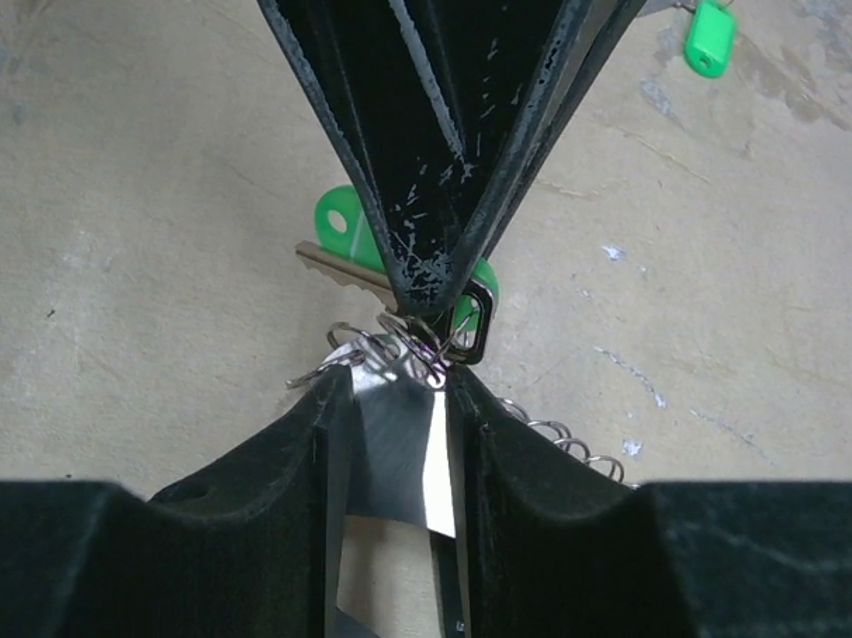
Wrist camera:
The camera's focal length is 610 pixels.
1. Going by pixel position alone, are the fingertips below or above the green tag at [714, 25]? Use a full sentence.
In the shot, the fingertips are below the green tag at [714, 25].
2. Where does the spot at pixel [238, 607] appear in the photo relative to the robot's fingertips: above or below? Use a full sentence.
In the photo, the spot at pixel [238, 607] is below the robot's fingertips.
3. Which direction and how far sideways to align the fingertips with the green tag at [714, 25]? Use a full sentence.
The side-to-side move that centers the gripper on the green tag at [714, 25] is 14.6 cm right.
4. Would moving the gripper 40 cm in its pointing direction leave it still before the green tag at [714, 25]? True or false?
False
